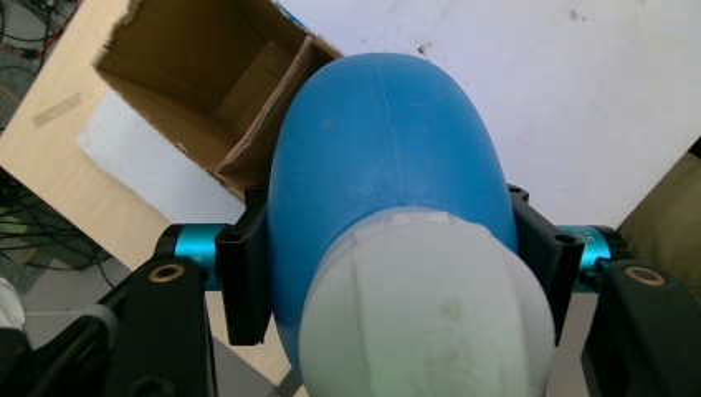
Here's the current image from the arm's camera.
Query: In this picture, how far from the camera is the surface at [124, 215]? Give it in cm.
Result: Around 40.4 cm.
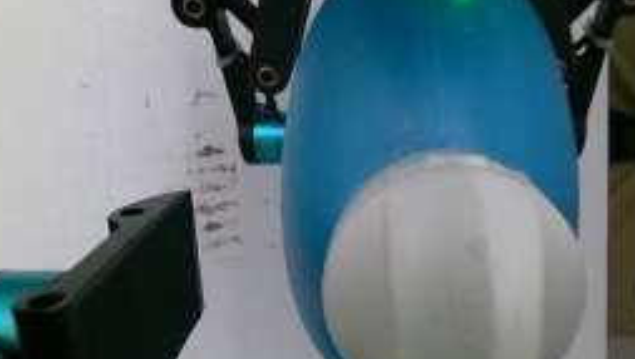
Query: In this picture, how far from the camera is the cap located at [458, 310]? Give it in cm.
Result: Around 5.9 cm.
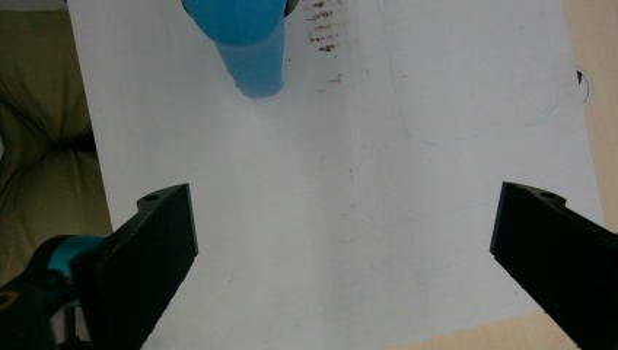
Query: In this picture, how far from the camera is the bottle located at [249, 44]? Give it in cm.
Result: Around 15.5 cm.
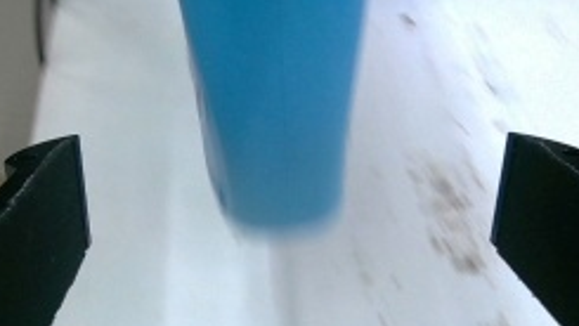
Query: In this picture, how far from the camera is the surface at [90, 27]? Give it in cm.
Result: Around 35.5 cm.
